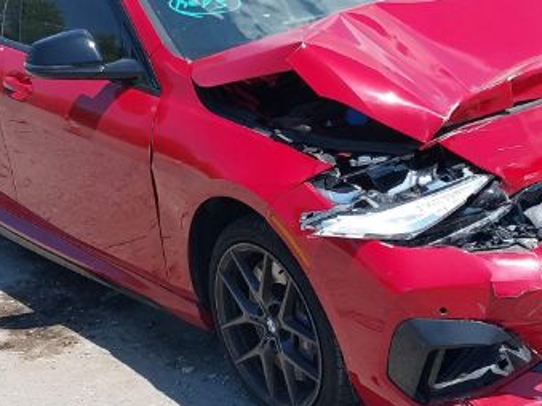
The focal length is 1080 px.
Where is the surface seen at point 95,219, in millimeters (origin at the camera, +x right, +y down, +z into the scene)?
(-718, 66, 4499)

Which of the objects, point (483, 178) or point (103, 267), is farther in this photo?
point (103, 267)

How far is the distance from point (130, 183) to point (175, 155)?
0.39m

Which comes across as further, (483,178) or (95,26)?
(95,26)

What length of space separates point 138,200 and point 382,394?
1350mm

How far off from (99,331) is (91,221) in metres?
0.54

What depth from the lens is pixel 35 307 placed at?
5.15m

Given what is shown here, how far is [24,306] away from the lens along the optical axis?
5189 mm

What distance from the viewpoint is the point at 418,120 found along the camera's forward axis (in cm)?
316

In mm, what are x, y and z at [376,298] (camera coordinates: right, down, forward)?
(303, 272, 3111)

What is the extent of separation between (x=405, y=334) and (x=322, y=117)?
2.80 feet

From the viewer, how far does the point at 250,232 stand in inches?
140

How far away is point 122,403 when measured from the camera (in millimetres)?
4147

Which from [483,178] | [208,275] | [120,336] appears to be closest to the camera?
[483,178]

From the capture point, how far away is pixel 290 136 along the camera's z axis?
3.51 m

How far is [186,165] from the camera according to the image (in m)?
3.78

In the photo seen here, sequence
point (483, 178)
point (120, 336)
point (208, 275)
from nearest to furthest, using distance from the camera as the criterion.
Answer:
1. point (483, 178)
2. point (208, 275)
3. point (120, 336)

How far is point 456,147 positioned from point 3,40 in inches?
104

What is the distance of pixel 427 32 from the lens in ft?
11.7

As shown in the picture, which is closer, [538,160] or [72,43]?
[538,160]

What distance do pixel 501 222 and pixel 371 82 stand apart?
1.89 feet

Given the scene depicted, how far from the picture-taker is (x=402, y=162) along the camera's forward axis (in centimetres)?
332

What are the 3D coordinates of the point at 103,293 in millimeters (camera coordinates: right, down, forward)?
(-789, 423, 5199)
